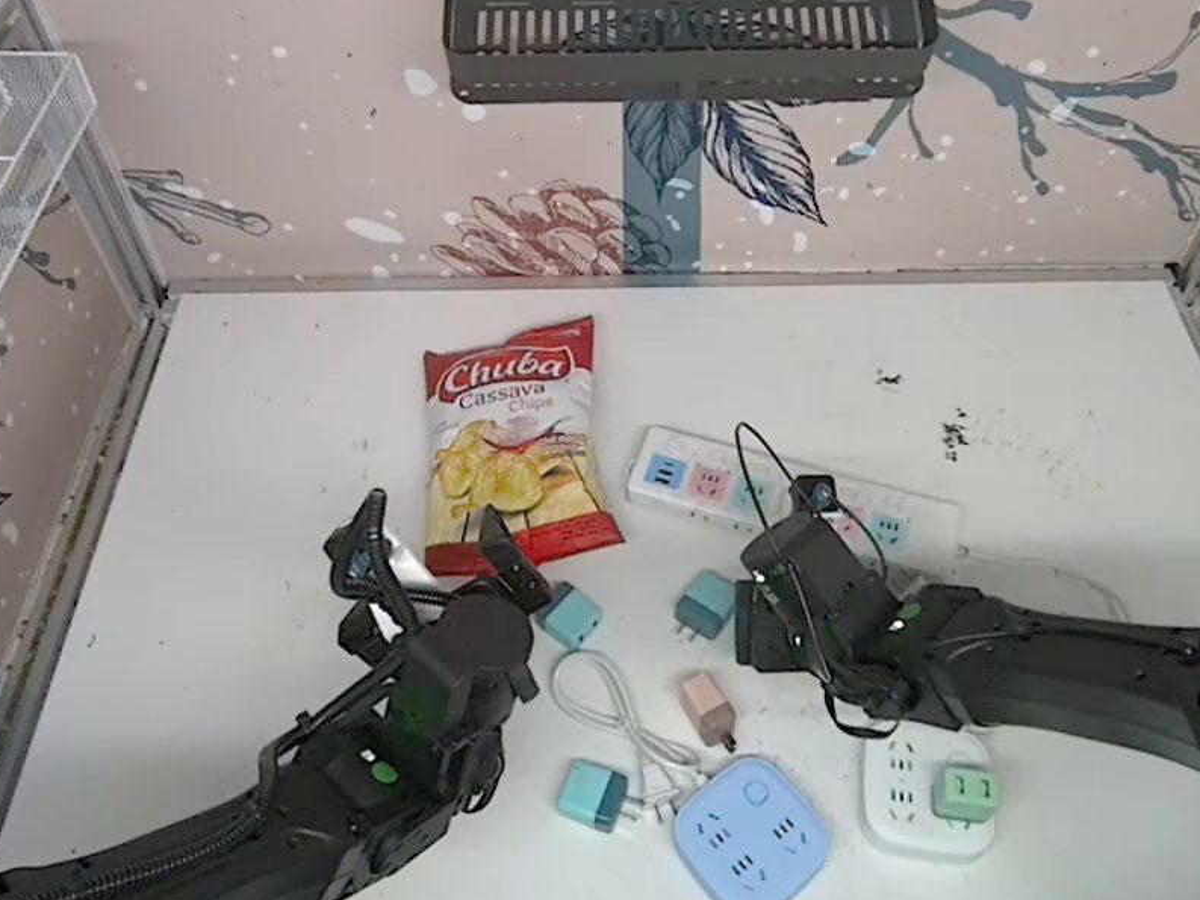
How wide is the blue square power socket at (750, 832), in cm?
10.3
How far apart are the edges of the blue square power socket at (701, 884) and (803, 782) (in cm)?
10.6
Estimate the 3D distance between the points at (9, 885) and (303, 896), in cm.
15.4
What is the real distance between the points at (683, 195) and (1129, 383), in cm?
51.1
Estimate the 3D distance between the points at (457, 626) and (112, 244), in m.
0.784
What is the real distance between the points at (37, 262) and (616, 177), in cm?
58.2
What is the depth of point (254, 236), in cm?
122.9
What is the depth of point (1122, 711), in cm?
53.4
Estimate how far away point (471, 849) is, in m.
0.850
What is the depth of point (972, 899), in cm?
82.4
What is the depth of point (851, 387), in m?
1.134
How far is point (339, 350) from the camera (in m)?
1.170
